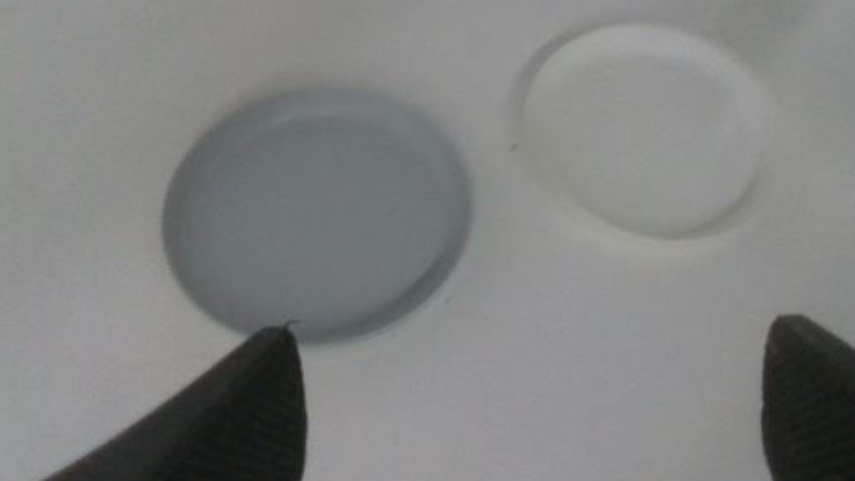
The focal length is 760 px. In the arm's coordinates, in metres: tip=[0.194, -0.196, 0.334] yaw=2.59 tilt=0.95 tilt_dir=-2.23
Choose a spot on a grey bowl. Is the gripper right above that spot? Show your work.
Grey bowl: at (318, 212)
Going straight down, the gripper lands: below the image
Gap right in the image ~ -0.081 m
Gap up in the image ~ 0.219 m
Image right, in the arm's axes = (cos(yaw), sin(yaw)) = (cos(2.59), sin(2.59)) = (-0.852, 0.524)
Image up, in the arm's axes = (-sin(yaw), cos(yaw)) = (-0.524, -0.852)
Move = gap right * image right + gap up * image up = -0.081 * (-0.852, 0.524) + 0.219 * (-0.524, -0.852) = (-0.046, -0.229) m
New position = tip + move = (0.194, -0.196) + (-0.046, -0.229) = (0.148, -0.425) m
Distance to move = sqrt((-0.046)**2 + (-0.229)**2) = 0.234 m
Lined up (within 0.02 m)? 0.234 >= 0.02, so no
